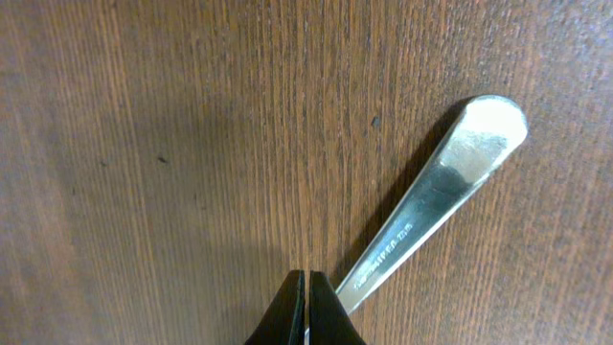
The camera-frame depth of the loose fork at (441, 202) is 9.7 cm.
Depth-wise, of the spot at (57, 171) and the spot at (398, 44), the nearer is the spot at (398, 44).
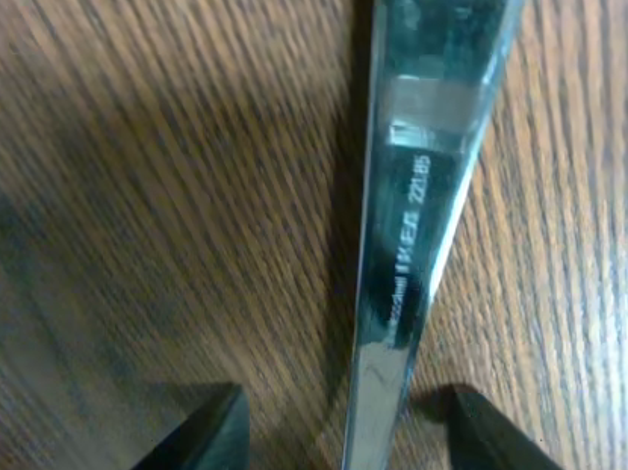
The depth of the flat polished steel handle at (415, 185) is 6.6 cm.
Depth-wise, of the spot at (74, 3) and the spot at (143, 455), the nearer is the spot at (74, 3).
